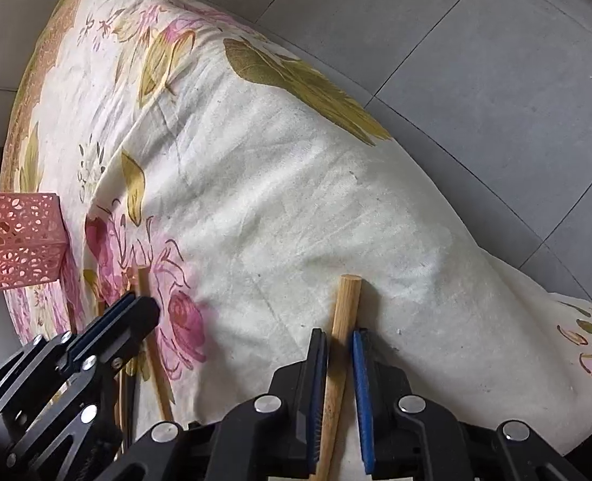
What's farther from the viewpoint: pixel x=134, y=193 or pixel x=336, y=283? Answer in a sentence.
Answer: Pixel x=134, y=193 is deeper.
I want to know how far pixel x=482, y=21 is from the camera. Tell me briefly.
Answer: Roughly 0.340 m.
What's the range from the camera to pixel x=518, y=244? Tell me briefly.
Answer: Depth: 0.350 m.
Is pixel x=124, y=169 nearer to the point the photo was taken from than pixel x=201, y=451? Answer yes or no.
Answer: No
Depth of pixel x=503, y=407 from the viewer? Answer in a sentence.
Answer: It's 0.092 m away.
need distance pixel x=201, y=451 to pixel x=134, y=193
Tell me briefly.
Answer: About 0.175 m, straight-line.
Estimate the distance that separates pixel x=124, y=169 and pixel x=503, y=407. Tell me briefly.
Answer: Approximately 0.240 m.
